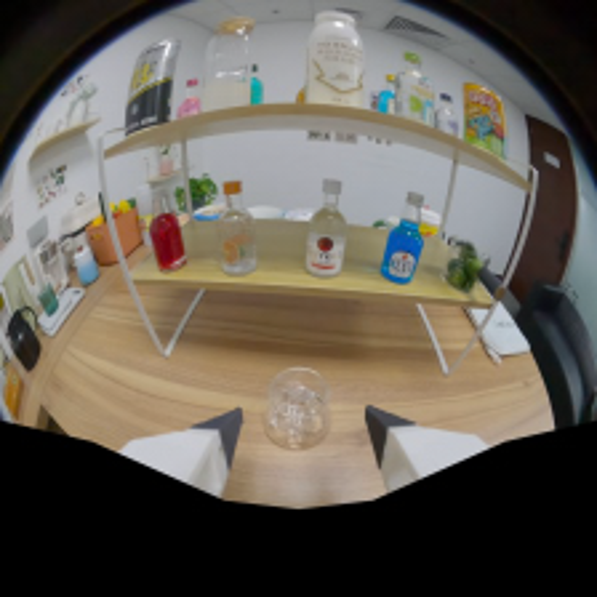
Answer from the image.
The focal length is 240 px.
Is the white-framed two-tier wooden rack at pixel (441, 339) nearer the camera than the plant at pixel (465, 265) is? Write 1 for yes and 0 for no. 0
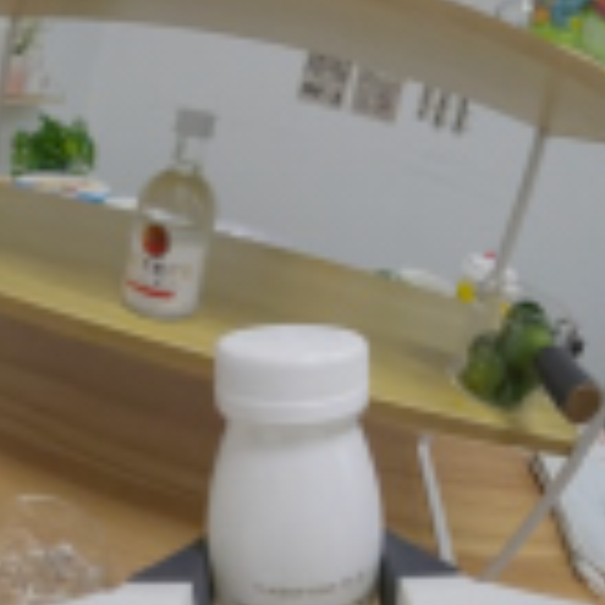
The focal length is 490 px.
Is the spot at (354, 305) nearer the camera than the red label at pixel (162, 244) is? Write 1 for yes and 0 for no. 0
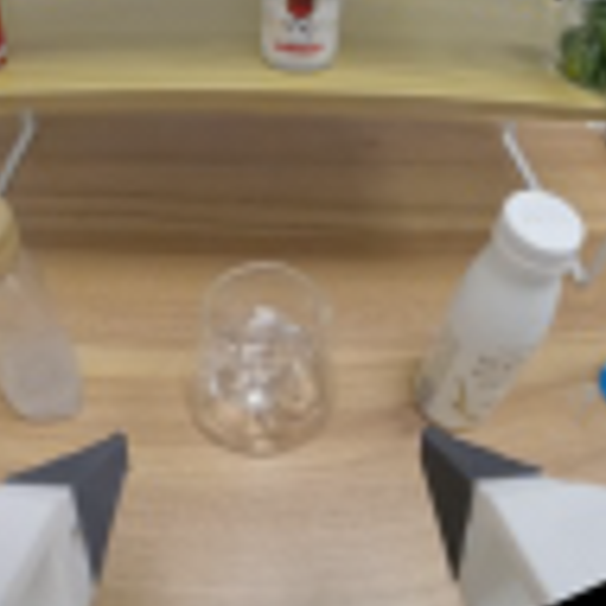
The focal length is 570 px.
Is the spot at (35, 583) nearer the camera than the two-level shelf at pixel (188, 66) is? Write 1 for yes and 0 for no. 1
